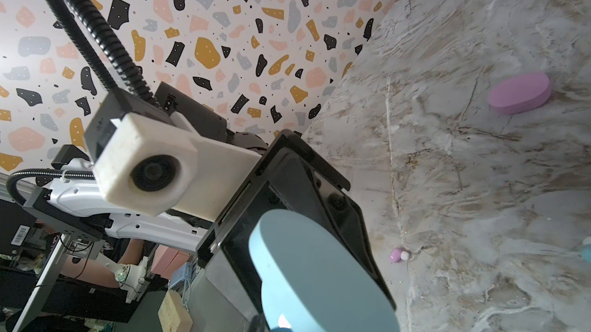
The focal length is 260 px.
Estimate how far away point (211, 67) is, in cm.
64.4
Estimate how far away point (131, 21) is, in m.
0.56
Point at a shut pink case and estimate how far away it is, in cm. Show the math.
Location: (519, 92)
Edges: (515, 76), (524, 111)
Size in the image = √((524 - 515)² + (111 - 76)²) = 36 px
Actual size ≈ 4.5 cm
Depth = focal length · actual size / size in the image = 260 · 4.5 / 36 = 32.5 cm
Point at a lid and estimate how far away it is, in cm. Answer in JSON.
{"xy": [319, 292], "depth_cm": 7.3}
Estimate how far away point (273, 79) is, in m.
0.70
